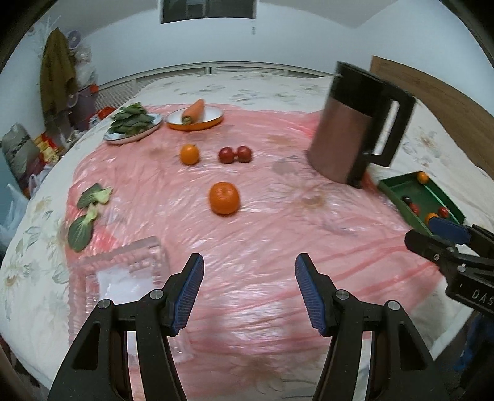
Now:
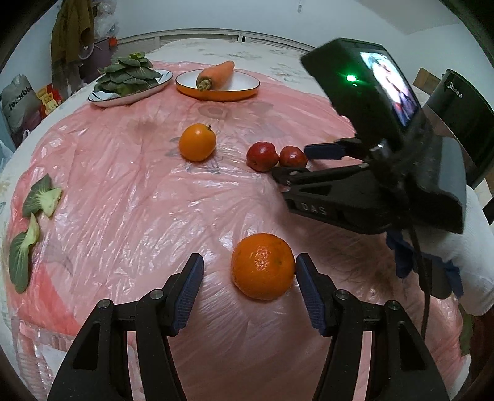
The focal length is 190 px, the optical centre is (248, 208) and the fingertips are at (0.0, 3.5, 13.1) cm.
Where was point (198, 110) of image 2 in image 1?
[186, 138]
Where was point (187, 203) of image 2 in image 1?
[189, 181]
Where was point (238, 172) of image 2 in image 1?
[214, 165]
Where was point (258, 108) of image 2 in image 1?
[223, 130]
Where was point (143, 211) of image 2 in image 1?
[167, 188]
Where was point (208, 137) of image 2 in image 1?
[195, 149]
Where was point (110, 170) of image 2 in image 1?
[142, 175]
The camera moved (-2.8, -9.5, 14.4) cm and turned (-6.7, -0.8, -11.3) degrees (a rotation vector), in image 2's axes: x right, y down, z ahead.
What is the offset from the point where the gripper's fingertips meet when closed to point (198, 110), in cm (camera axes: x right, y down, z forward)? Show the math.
Same point in image 1: (186, 138)
Lens distortion: too large to triangulate
Estimated depth ≈ 24.9 cm
Right of the camera ≈ -7.4 cm
Down from the camera ≈ -14.5 cm
Offset = (right, down, depth) − fingertips = (-7.4, -14.5, 24.9) − (0.0, 3.5, 13.1) = (-7.4, -18.0, 11.8) cm
Between the fingers? no
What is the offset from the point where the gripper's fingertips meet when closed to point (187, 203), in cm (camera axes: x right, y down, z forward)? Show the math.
Same point in image 1: (189, 181)
Lens distortion: small
With the camera's turn undone = (189, 181) rotated by (6.7, 0.8, 11.3) degrees = (199, 147)
Shift in y = 147 − 203 = -56 px
Pixels from centre = 147 − 208 = -61 px
Depth = (focal length × move down − pixels from centre × move ahead) ÷ shift = (190 × (-9.5) − (-61) × 14.4) ÷ (-56) = (-1805 − (-878.4)) ÷ (-56) = -926.6 ÷ (-56) = 16.5 cm
Right of the camera = (x − centre x) × depth ÷ focal length = (187 − 248) × 16.5 ÷ 190 = -5.3 cm
Down from the camera = (y − centre y) × depth ÷ focal length = (203 − 208) × 16.5 ÷ 190 = -0.4 cm
Offset = (right, down, depth) − fingertips = (-5.3, -0.4, 16.5) − (0.0, 3.5, 13.1) = (-5.3, -3.9, 3.4) cm
Between the fingers? no
